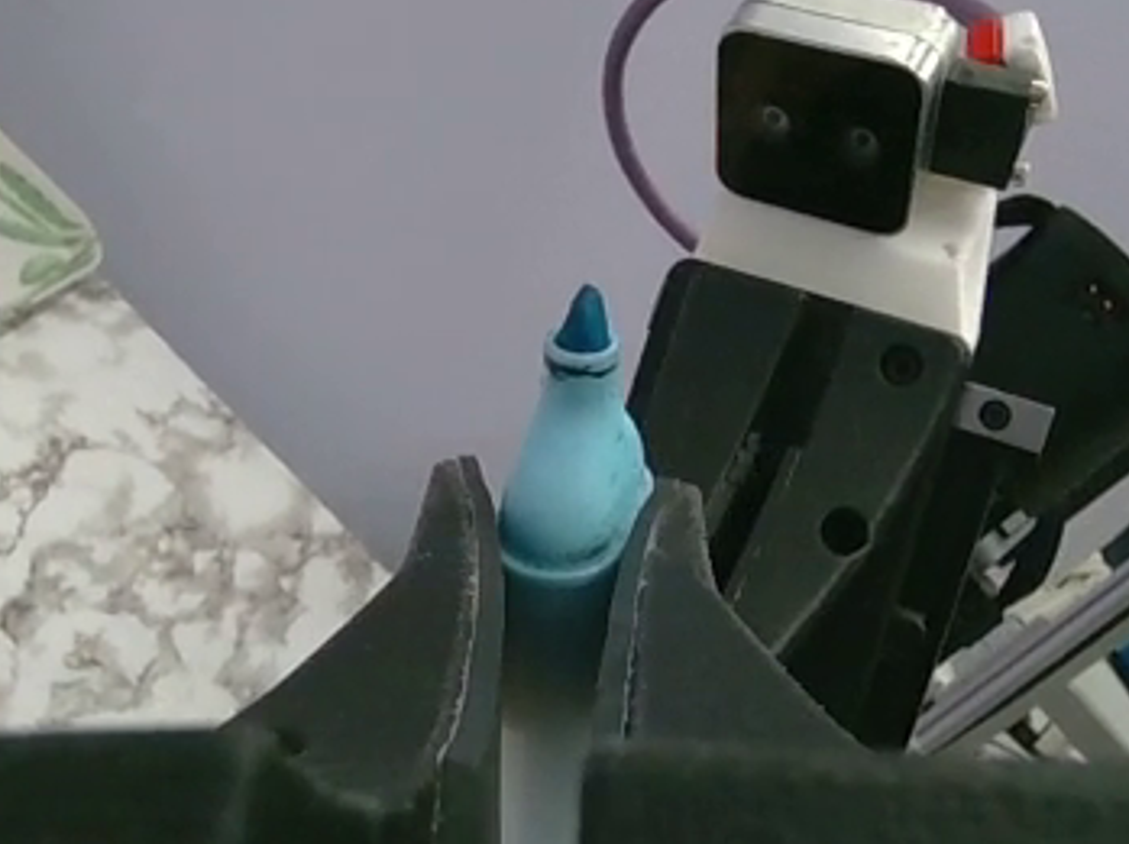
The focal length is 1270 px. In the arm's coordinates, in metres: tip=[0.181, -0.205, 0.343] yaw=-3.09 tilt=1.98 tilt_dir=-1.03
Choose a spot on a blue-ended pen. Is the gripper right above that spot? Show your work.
Blue-ended pen: pixel (577, 489)
Where the gripper would land: below the image
Error right in the image ~ -0.008 m
Error up in the image ~ -0.027 m, after correcting for the viewing angle (in raw pixels, the point is above the landing spot)
Image right, in the arm's axes = (cos(yaw), sin(yaw)) = (cos(-3.09), sin(-3.09)) = (-0.999, -0.052)
Image up, in the arm's axes = (-sin(yaw), cos(yaw)) = (0.052, -0.999)
Move = error right * image right + error up * image up = -0.008 * (-0.999, -0.052) + (-0.027) * (0.052, -0.999) = (0.007, 0.027) m
New position = tip + move = (0.181, -0.205) + (0.007, 0.027) = (0.188, -0.178) m
Length of the move = sqrt(0.007**2 + 0.027**2) = 0.028 m
Lined up (within 0.02 m)? 0.028 >= 0.02, so no
